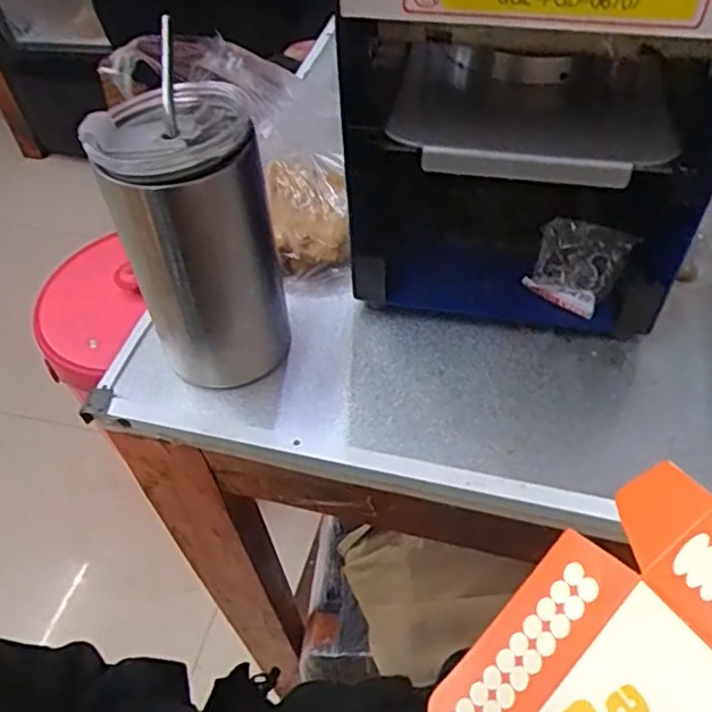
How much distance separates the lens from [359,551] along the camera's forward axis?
0.69 m

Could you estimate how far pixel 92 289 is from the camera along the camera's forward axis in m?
1.08

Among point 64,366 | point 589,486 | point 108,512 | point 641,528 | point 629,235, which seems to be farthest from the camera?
point 108,512

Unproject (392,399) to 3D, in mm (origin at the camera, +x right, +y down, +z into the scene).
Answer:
(24, 28, 436)

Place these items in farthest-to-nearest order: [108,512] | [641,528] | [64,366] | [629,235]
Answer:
[108,512]
[64,366]
[629,235]
[641,528]

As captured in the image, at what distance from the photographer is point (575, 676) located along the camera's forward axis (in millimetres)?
229

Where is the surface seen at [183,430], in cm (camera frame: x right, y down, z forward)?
(-11.2, 4.8, 43.3)

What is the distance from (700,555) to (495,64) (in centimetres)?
32.1

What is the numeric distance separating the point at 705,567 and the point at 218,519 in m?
0.40

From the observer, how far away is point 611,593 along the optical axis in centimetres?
23.1

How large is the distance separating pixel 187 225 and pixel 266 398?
130mm

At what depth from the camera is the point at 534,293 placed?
464 mm

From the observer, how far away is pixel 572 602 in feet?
0.80

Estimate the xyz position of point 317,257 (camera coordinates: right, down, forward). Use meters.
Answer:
(-0.029, -0.074, 0.499)

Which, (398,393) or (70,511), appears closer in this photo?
(398,393)

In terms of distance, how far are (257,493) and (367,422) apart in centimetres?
11.3

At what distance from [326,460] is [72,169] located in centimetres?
236.8

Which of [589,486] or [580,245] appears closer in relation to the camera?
[589,486]

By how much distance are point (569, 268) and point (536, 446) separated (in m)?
0.13

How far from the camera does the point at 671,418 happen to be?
1.341 ft

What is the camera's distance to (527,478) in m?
0.39

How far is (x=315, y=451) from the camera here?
0.41m

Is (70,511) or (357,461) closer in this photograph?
(357,461)
